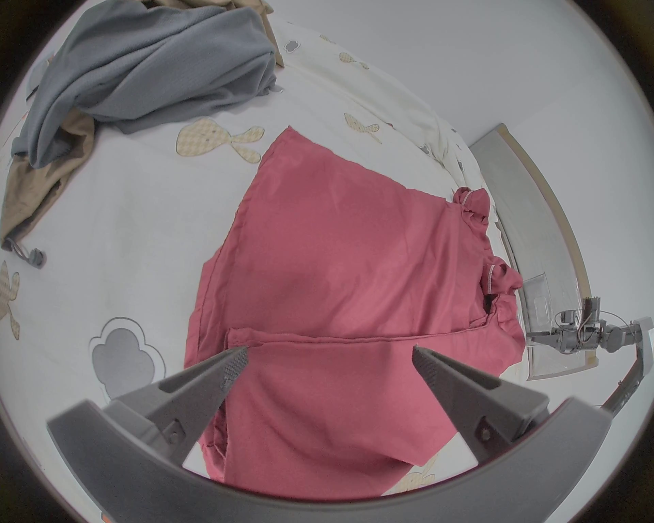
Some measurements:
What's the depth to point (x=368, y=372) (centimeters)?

about 10.5 centimeters

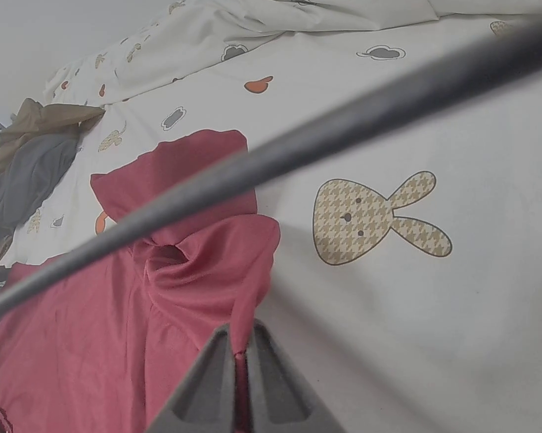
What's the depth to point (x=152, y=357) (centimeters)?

about 14.5 centimeters

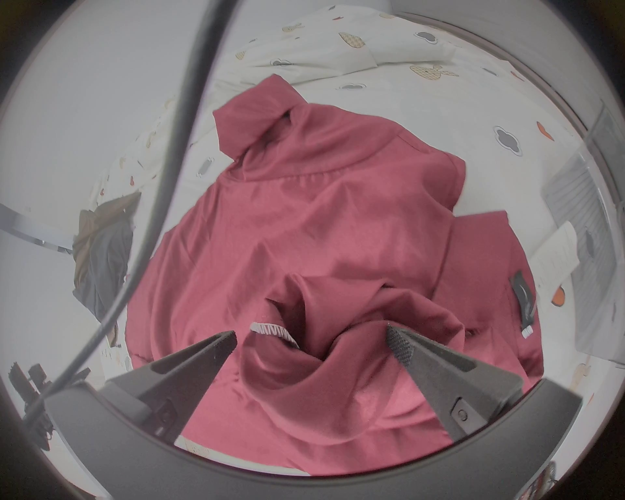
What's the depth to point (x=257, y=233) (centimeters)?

about 16.3 centimeters

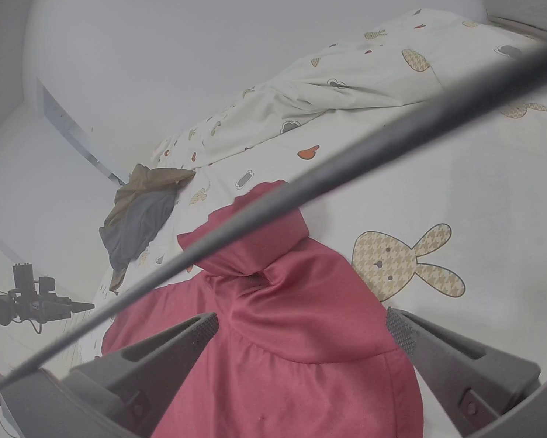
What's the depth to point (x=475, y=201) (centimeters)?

about 9.8 centimeters

